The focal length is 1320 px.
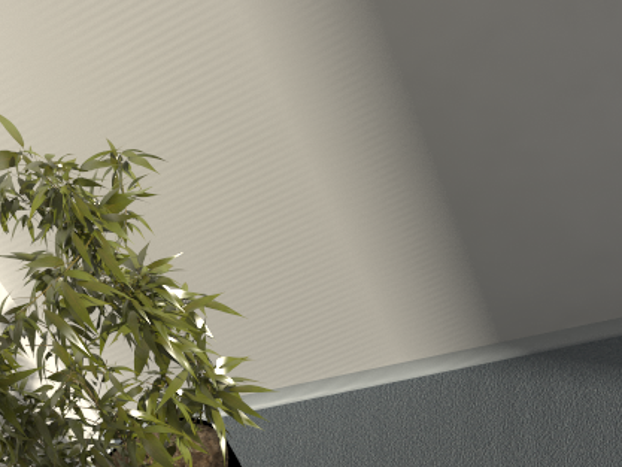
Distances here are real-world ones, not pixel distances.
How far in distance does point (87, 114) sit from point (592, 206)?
3.57ft

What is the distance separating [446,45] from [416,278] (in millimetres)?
628

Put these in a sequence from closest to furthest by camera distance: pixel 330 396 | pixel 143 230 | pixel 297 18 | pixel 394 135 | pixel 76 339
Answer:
pixel 76 339 < pixel 297 18 < pixel 394 135 < pixel 143 230 < pixel 330 396

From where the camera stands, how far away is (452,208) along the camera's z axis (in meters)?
2.88

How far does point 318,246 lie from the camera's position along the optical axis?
117 inches

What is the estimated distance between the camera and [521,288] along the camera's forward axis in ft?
9.91

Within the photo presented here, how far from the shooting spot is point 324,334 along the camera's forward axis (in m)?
3.16

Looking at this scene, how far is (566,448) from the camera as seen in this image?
287 cm

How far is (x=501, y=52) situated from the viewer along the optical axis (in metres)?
2.61

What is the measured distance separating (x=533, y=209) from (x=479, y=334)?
1.33ft

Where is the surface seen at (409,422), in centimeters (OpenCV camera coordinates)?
(23, 45, 309)

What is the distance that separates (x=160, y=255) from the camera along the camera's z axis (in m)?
3.03

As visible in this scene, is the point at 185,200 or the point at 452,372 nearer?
the point at 185,200

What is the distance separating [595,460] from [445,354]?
0.51 meters

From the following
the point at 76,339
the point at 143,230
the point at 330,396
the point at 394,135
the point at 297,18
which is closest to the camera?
the point at 76,339

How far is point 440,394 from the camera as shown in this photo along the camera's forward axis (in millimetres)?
3125

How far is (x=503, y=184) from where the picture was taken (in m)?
2.82

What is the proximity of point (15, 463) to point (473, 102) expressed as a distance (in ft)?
3.77

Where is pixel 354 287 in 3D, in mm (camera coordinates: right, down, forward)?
(101, 124, 3055)

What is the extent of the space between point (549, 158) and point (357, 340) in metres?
0.70

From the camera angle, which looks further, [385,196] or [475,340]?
[475,340]

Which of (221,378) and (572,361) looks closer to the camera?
(221,378)

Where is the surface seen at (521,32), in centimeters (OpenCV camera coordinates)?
(41, -39, 257)
